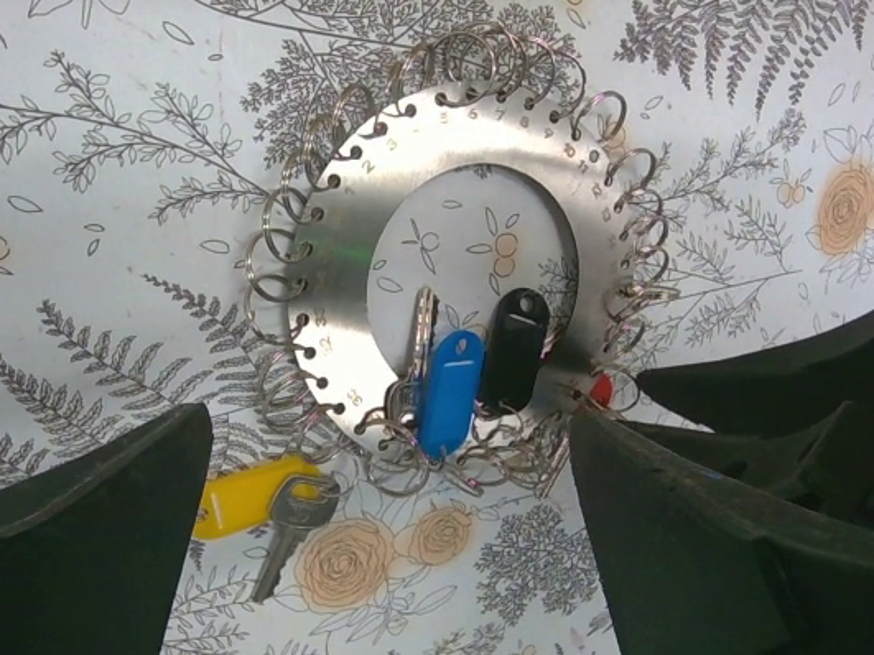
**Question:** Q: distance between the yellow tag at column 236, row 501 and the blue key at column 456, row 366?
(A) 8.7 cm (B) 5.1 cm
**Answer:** A

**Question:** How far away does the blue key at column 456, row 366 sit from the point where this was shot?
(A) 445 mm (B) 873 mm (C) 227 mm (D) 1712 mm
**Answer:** C

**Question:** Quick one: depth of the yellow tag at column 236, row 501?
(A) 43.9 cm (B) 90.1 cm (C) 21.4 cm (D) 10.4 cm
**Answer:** C

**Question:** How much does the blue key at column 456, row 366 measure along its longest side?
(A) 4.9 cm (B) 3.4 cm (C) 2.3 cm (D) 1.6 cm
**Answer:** A

